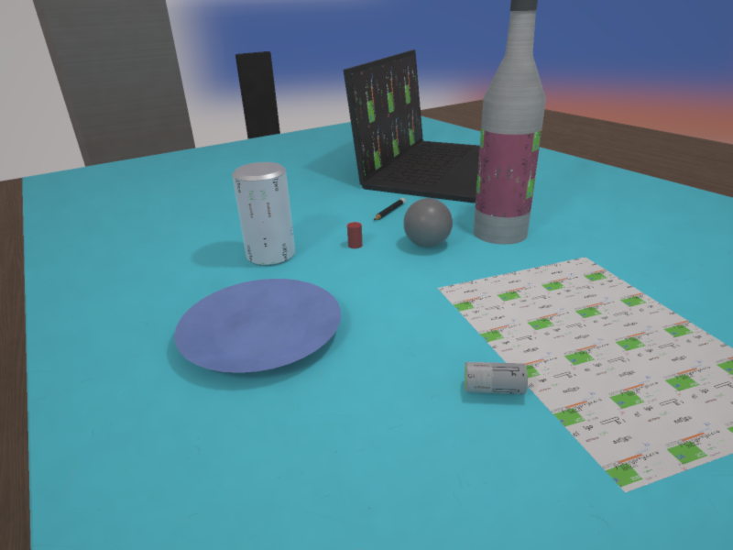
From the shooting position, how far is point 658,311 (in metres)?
0.534

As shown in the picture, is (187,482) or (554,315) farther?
(554,315)

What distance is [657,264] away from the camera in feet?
2.045

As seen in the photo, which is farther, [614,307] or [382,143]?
[382,143]

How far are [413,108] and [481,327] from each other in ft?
2.276

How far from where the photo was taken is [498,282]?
1.960 feet

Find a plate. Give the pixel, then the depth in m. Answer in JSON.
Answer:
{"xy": [257, 325], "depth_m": 0.530}

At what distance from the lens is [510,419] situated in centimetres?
40.7

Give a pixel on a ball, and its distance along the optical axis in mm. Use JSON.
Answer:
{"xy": [428, 223], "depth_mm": 645}

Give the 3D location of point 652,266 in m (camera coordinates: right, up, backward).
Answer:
(0.355, 0.011, -0.620)

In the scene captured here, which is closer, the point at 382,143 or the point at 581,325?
the point at 581,325

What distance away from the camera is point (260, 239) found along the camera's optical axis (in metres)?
0.634

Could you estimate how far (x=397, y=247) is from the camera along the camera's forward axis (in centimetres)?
69.2

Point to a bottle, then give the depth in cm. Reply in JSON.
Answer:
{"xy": [510, 136], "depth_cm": 61.6}

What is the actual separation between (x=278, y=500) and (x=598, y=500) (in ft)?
0.720

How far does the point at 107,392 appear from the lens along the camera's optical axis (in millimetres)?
452

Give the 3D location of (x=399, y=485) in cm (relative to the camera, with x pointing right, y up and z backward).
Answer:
(2.3, -15.0, -35.6)

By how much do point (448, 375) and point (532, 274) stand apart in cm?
22.2

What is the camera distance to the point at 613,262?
0.631m

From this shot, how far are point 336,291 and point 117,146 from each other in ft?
3.443
